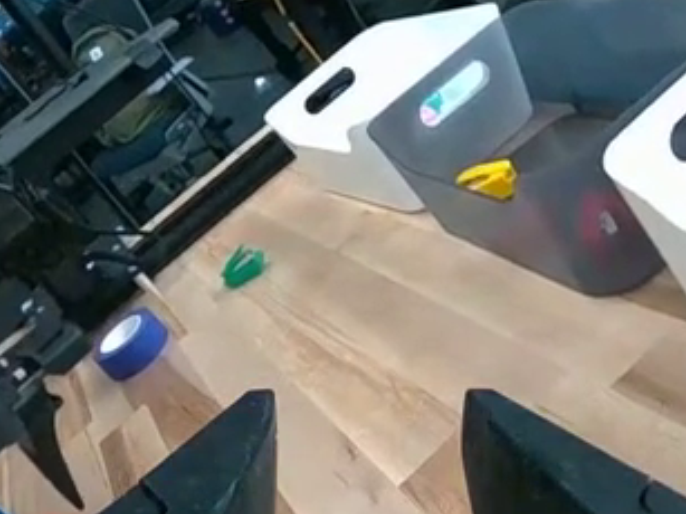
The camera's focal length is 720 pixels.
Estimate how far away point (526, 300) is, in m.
0.368
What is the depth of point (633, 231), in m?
0.313
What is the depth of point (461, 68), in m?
0.471
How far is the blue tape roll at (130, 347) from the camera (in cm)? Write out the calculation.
True span ≈ 5.9 cm
Edge pixels: (106, 372), (158, 319)
Span in pixels = √((158 − 106)² + (372 − 319)²) = 74 px
Distance = focal length × true span ÷ span in pixels = 720 × 5.9 ÷ 74 = 57.4 cm
